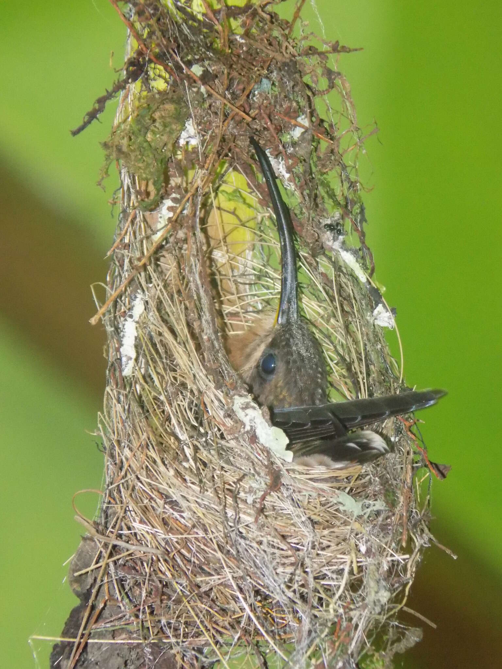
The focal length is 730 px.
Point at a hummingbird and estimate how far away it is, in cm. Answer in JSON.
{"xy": [305, 372], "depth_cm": 13.4}
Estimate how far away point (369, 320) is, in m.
0.131
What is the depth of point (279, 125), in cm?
12.3
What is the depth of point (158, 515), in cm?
11.4
